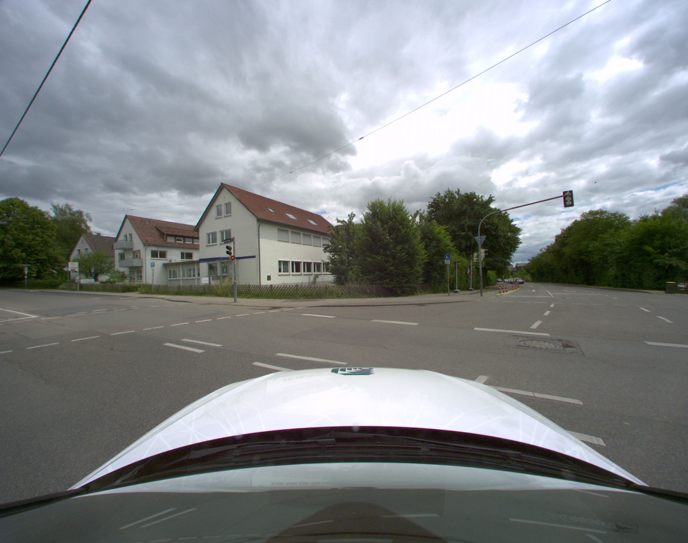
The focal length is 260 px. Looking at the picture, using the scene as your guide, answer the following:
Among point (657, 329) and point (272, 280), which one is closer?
point (657, 329)

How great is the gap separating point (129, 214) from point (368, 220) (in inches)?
1574

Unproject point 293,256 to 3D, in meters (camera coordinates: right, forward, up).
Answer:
(-6.13, 28.40, 1.47)

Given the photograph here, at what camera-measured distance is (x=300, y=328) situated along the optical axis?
24.3ft

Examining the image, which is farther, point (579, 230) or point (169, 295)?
point (579, 230)

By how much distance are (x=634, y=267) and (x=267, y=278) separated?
39020mm

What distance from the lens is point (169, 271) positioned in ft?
129

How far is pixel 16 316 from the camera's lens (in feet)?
38.0

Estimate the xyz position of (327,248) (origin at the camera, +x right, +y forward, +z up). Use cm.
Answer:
(-242, 2997, 253)

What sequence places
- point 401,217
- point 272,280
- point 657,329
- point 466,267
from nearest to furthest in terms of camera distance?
point 657,329, point 401,217, point 272,280, point 466,267

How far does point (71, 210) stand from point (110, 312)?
84.8 metres

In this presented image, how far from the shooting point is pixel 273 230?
26023 millimetres

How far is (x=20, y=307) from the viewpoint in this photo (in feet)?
48.5

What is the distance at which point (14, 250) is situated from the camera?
43.4 meters

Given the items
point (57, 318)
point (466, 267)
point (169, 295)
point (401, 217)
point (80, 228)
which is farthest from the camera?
point (80, 228)

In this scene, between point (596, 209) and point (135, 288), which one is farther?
point (596, 209)

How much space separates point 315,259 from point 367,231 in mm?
13475

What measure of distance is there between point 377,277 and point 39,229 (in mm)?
65723

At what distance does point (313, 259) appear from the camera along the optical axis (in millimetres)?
31766

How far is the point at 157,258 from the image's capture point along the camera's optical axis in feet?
125

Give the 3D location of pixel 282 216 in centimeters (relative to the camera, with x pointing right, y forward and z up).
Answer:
(-735, 2833, 583)

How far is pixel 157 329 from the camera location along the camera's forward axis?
7727 mm

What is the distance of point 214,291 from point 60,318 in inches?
334
